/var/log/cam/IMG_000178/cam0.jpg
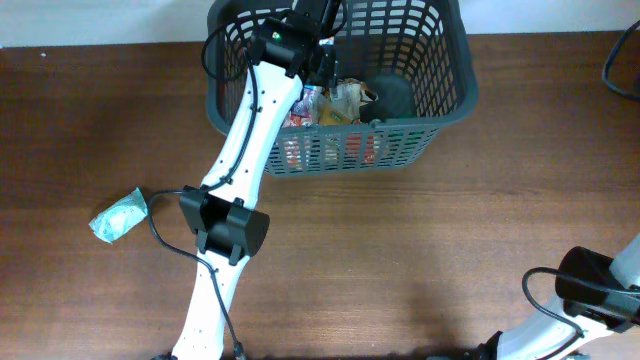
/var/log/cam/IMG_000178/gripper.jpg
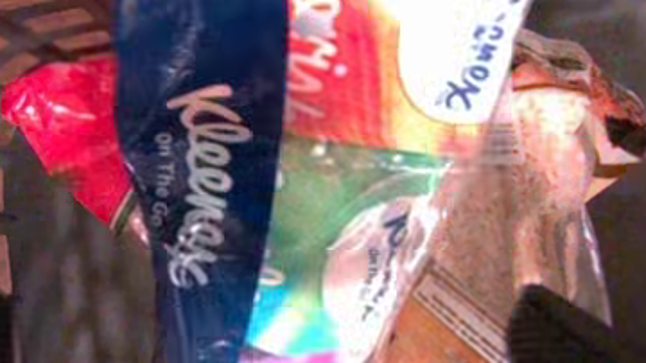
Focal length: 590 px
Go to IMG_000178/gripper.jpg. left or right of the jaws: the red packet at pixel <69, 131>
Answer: Left.
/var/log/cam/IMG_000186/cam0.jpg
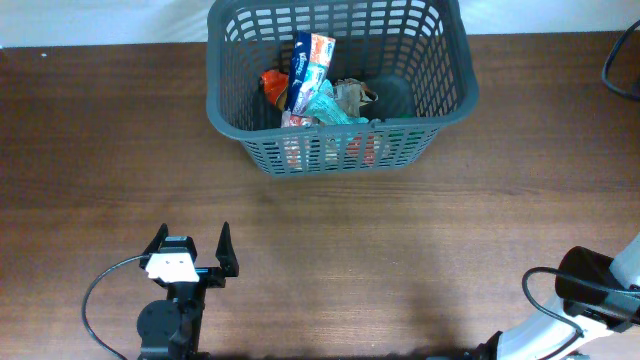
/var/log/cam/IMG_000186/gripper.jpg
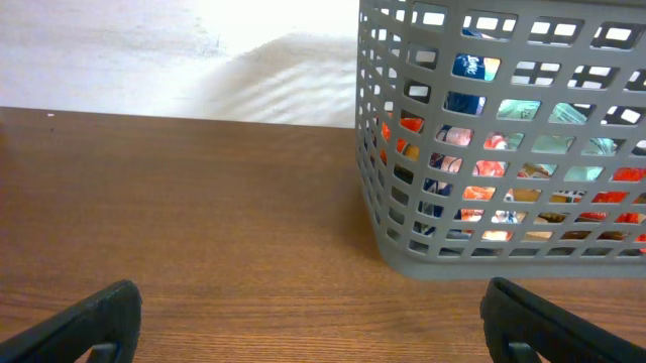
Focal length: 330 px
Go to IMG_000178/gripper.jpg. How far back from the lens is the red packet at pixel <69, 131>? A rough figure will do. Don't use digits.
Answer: Nine inches.
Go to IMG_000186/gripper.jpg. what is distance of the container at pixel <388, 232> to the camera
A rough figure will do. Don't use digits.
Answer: Twelve inches.
